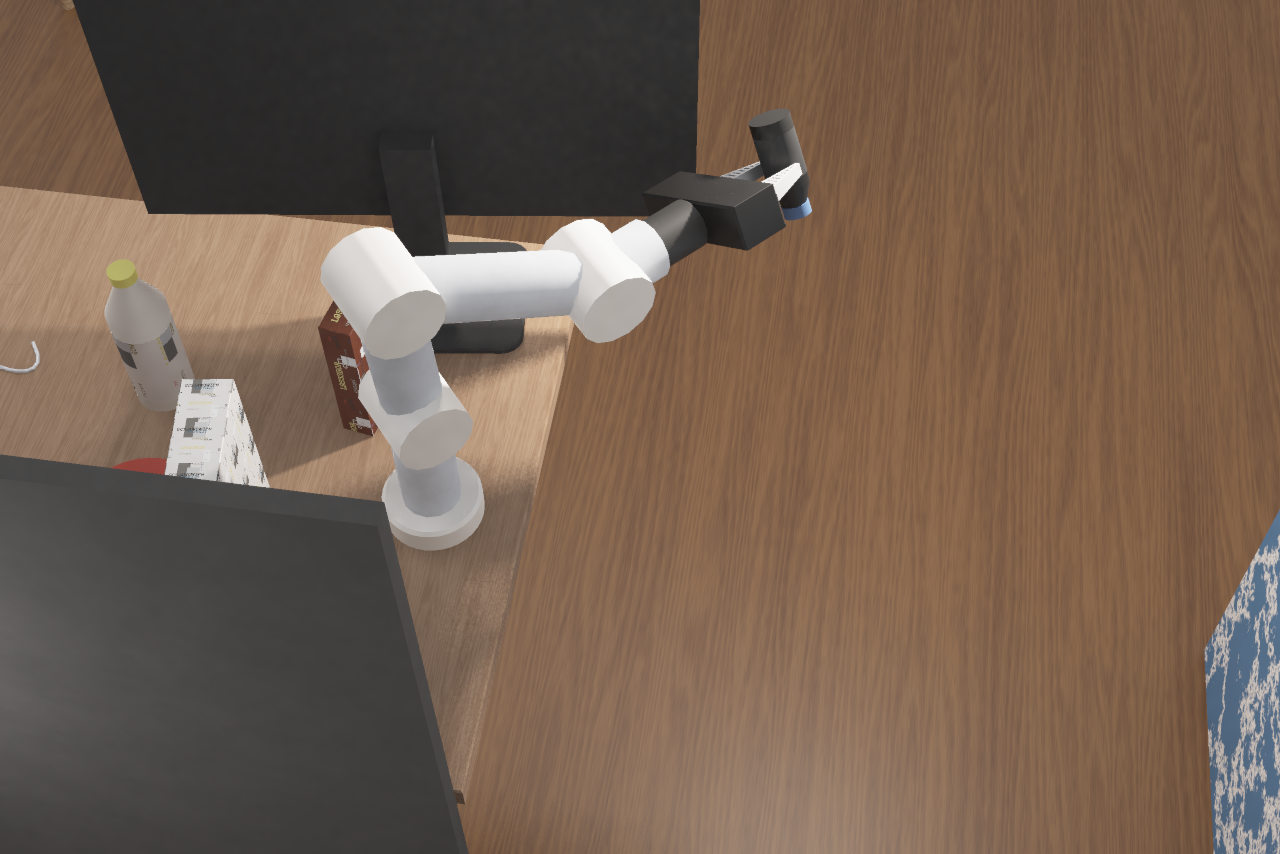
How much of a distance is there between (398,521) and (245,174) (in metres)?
0.422

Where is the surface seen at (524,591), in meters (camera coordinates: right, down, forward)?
(-0.193, 0.275, 2.845)

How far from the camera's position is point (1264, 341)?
314.2cm

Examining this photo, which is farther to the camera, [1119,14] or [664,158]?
[1119,14]

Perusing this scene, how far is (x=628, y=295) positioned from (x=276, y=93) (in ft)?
1.485

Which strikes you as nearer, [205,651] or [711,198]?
[205,651]

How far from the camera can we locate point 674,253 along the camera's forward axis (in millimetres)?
1685

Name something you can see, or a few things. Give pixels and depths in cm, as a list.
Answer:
- bottle (146, 337): 184.8 cm

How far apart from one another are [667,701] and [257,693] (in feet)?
4.510

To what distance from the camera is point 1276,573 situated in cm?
240.4

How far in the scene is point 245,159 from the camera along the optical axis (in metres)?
1.856

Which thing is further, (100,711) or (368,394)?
(368,394)

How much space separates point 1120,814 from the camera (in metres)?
2.603

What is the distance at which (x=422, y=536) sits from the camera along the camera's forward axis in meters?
1.812

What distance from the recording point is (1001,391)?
10.107ft

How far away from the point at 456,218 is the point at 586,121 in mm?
1575

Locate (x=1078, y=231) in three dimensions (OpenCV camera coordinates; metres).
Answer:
(0.853, -0.380, 3.307)

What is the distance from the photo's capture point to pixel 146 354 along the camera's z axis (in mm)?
1868
